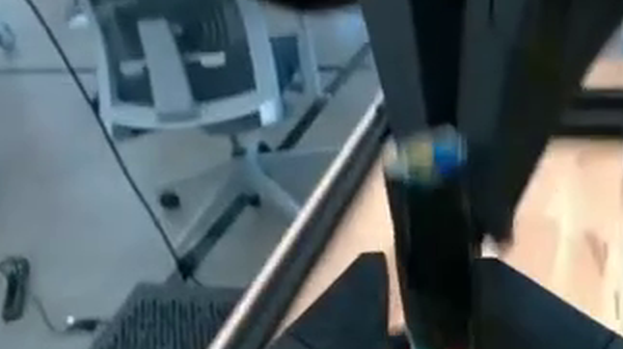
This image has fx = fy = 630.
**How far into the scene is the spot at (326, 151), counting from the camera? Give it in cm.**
202.0 cm

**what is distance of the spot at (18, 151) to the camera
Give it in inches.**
108.6 in

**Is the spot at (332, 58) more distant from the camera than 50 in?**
Yes

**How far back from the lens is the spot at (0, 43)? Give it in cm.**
370.4 cm

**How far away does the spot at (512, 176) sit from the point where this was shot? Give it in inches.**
4.2 in

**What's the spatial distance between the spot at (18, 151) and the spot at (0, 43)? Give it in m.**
1.252 m

